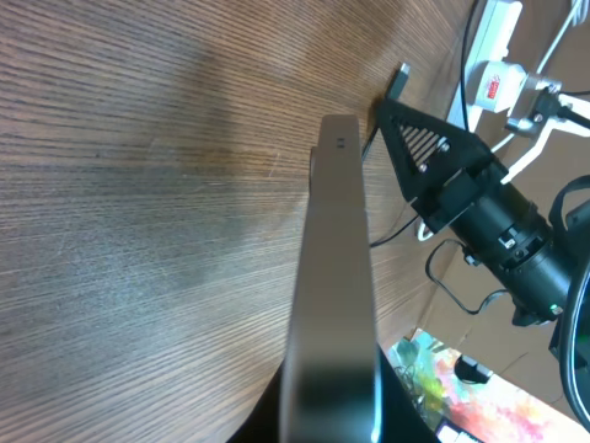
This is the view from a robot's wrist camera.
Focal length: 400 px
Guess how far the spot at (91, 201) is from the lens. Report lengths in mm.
approximately 177 mm
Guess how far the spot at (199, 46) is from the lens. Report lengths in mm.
approximately 180 mm
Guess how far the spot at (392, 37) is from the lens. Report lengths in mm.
approximately 291 mm
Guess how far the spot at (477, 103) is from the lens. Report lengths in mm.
approximately 415 mm
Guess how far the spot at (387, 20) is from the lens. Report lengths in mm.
approximately 275 mm
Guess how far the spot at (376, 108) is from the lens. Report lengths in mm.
approximately 321 mm
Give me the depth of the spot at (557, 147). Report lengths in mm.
approximately 777 mm
